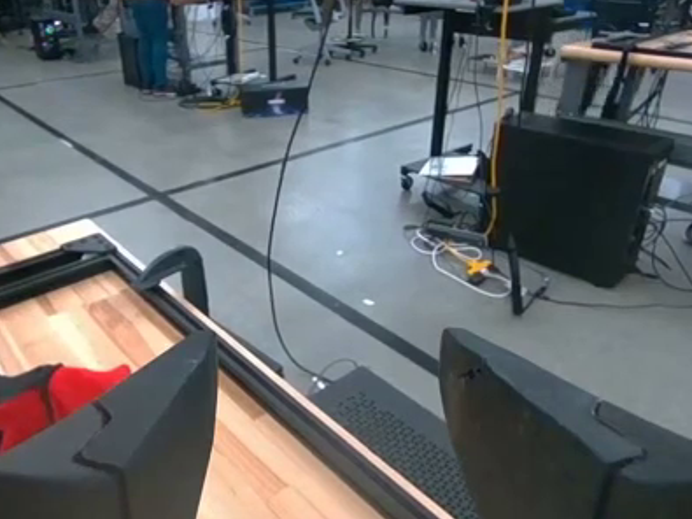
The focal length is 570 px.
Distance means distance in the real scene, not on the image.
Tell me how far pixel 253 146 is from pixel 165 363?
4037 millimetres

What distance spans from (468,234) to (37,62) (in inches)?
233.91

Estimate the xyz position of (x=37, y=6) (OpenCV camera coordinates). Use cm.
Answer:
(-380.0, -313.1, 653.4)

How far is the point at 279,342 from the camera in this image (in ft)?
6.712

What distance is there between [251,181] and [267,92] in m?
1.567

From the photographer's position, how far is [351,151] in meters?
3.894

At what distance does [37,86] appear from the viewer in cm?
540.7

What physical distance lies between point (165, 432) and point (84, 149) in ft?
14.078

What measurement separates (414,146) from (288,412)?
11.918 ft

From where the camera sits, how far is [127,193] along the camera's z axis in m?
3.190

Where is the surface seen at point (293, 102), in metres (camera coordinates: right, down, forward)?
(-0.454, -1.325, 4.760)

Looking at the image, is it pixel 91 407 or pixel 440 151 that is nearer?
pixel 91 407

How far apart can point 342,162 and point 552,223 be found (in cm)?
161.4

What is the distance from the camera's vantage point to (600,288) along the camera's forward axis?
2.435 metres

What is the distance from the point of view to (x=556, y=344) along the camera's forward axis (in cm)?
209.7

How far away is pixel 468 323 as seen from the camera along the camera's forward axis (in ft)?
7.213

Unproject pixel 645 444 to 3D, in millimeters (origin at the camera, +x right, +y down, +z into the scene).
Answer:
(33, 21, 67)

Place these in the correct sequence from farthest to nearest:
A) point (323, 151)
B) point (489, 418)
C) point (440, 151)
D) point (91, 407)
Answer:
point (323, 151)
point (440, 151)
point (489, 418)
point (91, 407)

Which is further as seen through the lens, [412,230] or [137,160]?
[137,160]

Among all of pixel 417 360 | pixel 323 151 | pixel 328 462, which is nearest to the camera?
pixel 328 462

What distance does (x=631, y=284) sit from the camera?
8.101 feet

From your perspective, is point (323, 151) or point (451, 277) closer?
point (451, 277)

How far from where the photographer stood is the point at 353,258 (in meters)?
2.613
